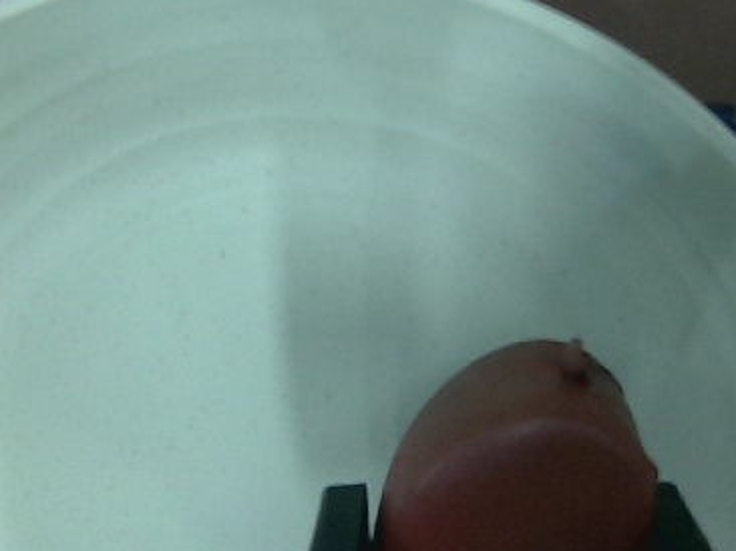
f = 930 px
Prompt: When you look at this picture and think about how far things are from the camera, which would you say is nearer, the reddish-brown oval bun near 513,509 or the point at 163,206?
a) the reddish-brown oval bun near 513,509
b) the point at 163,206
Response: a)

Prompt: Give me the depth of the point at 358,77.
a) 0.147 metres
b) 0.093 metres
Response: a)

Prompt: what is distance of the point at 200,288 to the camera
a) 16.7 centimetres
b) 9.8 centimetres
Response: a)

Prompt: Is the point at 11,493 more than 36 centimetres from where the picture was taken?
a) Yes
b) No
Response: b)

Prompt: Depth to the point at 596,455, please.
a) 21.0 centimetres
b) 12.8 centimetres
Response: b)

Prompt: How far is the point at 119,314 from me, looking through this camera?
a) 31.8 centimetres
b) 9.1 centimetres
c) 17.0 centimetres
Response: c)

